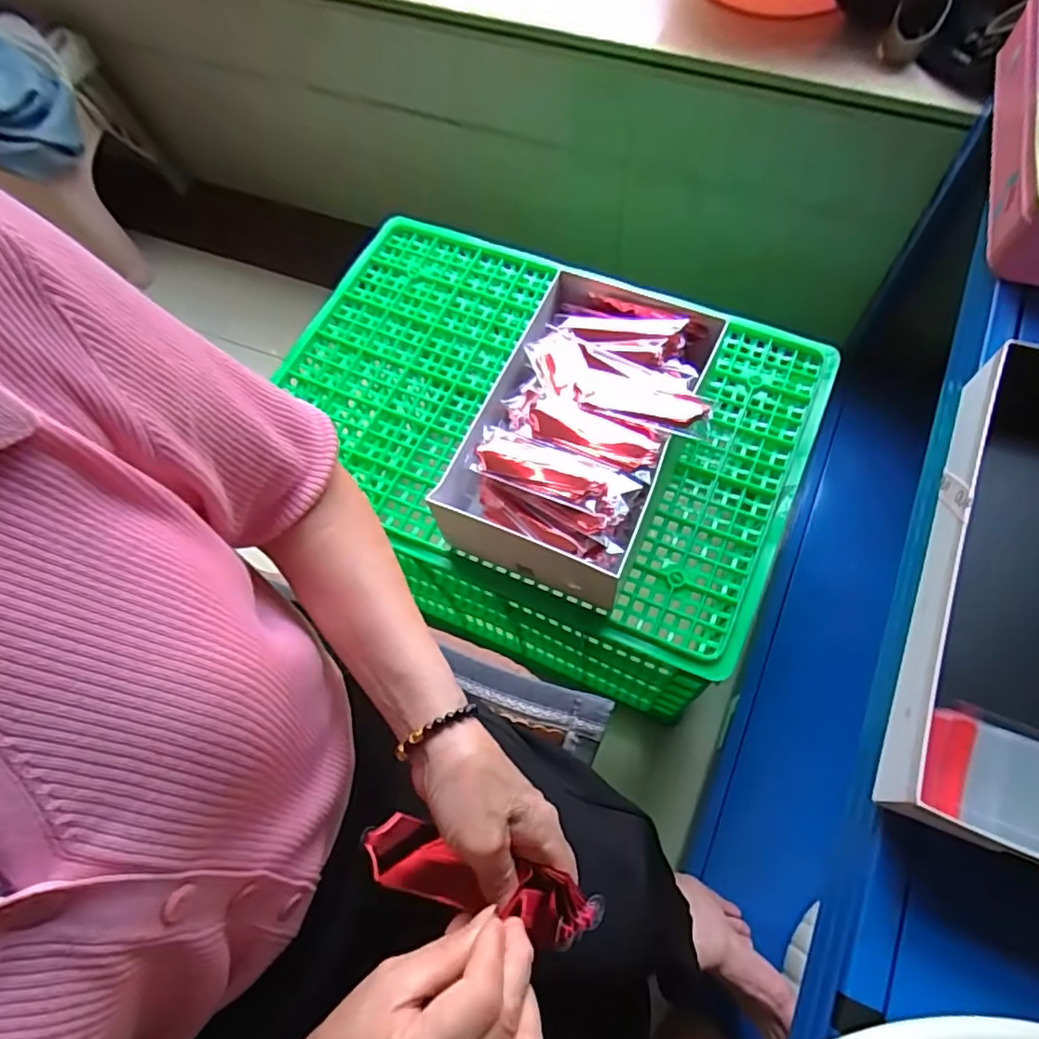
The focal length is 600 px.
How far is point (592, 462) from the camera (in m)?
0.595
